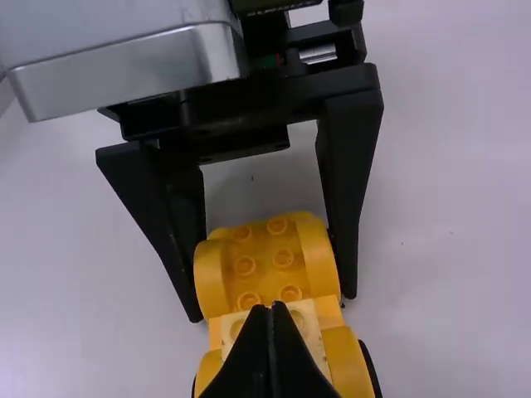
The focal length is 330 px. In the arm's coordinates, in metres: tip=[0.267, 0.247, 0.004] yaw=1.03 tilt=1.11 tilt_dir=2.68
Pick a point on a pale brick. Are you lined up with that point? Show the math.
Pale brick: pixel (311, 318)
Where the gripper would land if it went straight down: (286, 356)
Error right in the image ≈ 0.013 m
Error up in the image ≈ 0.004 m
Image right, in the arm's axes = (cos(yaw), sin(yaw)) = (cos(1.03), sin(1.03)) = (0.515, 0.857)
Image up, in the arm's axes = (-sin(yaw), cos(yaw)) = (-0.857, 0.515)
Move = error right × image right + error up × image up = 0.013 × (0.515, 0.857) + 0.004 × (-0.857, 0.515) = (0.003, 0.013) m
Goal = tip + move = (0.267, 0.247) + (0.003, 0.013) = (0.270, 0.260) m
Distance to move = √(0.003² + 0.013²) = 0.013 m
Lined up (within 0.02 m)? 0.013 < 0.02, so yes
